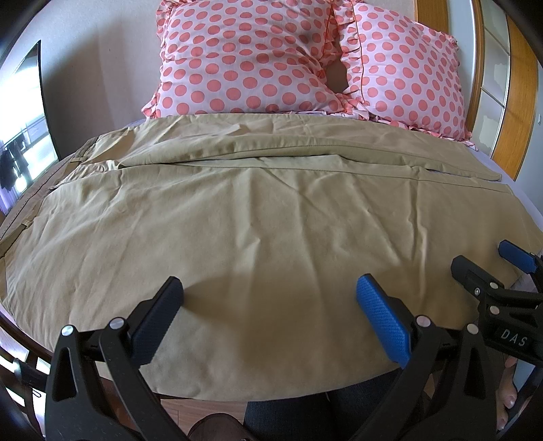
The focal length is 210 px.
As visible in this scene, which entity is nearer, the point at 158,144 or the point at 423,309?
the point at 423,309

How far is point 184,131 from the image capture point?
1.047 feet

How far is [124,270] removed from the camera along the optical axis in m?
0.12

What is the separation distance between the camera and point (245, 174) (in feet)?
0.67

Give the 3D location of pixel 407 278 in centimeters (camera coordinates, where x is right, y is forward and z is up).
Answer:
(9.1, 11.3, -3.7)

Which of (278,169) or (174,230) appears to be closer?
(174,230)

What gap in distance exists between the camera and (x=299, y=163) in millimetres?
219

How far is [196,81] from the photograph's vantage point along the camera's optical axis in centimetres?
33.7

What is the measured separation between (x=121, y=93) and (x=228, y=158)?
2.061ft

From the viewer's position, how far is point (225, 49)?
1.087ft

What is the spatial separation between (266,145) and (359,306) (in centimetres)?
18.2

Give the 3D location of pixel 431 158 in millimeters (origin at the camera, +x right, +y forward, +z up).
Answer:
(246, 239, 98)

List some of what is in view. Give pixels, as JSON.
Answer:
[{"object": "window", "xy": [24, 135]}]

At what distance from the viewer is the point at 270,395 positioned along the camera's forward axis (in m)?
0.07

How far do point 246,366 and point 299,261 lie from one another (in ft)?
0.23

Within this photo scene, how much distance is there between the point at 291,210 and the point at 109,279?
14.8 cm

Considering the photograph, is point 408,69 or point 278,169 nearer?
point 278,169

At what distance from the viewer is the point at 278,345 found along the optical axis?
90mm
